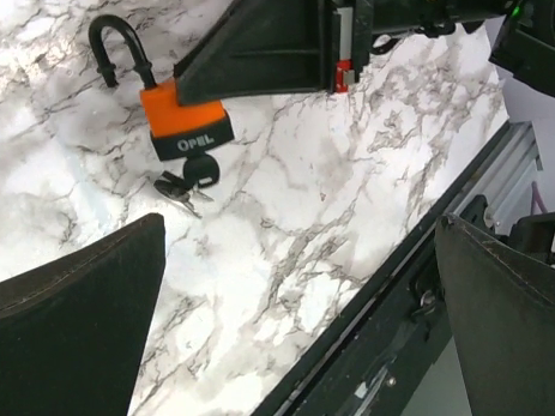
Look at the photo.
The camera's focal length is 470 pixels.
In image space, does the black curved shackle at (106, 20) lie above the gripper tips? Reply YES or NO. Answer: YES
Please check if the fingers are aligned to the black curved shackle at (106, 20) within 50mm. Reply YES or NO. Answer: NO
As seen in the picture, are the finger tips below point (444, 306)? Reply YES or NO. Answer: NO
